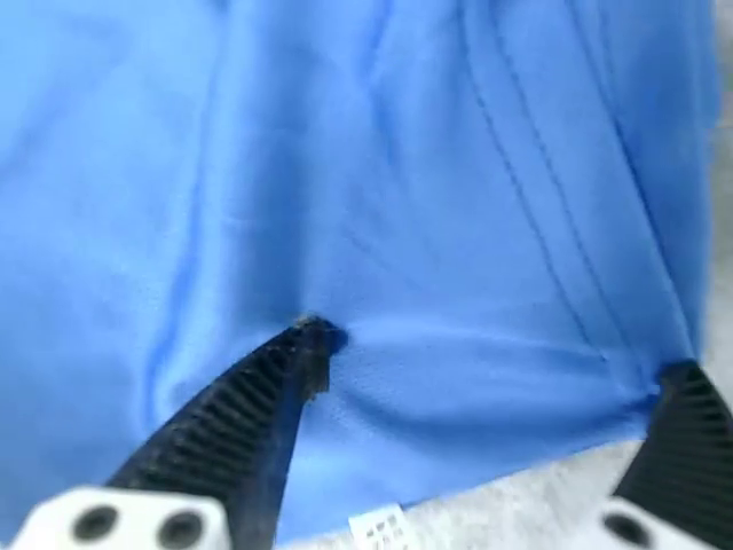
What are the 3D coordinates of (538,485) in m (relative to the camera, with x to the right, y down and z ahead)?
(0.050, 0.061, 0.146)

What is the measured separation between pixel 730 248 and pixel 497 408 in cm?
6.3

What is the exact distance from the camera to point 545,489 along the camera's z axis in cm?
14.8

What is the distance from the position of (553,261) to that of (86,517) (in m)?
0.100

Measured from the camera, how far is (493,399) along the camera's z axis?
5.19 inches

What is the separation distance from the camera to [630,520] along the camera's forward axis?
0.246ft

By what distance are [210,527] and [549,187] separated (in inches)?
3.53

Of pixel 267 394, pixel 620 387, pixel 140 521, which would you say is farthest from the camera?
pixel 620 387

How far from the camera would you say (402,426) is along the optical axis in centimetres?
13.7

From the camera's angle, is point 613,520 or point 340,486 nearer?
point 613,520

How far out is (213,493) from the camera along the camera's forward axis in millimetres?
80

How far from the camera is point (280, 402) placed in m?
0.101

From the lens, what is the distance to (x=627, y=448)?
13.3 cm

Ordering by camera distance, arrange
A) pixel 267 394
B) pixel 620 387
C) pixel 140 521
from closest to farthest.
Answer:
1. pixel 140 521
2. pixel 267 394
3. pixel 620 387

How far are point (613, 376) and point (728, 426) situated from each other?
34 millimetres

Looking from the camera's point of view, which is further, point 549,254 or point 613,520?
point 549,254

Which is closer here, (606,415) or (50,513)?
(50,513)

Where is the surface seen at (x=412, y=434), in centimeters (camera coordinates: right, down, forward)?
(1.4, 4.4, 13.7)

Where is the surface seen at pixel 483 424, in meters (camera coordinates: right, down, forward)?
(0.032, 0.040, 0.134)

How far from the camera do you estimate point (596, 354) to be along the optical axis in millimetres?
124

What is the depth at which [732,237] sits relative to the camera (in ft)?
0.358

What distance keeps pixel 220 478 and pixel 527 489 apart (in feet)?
0.328

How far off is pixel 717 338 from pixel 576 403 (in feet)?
0.115
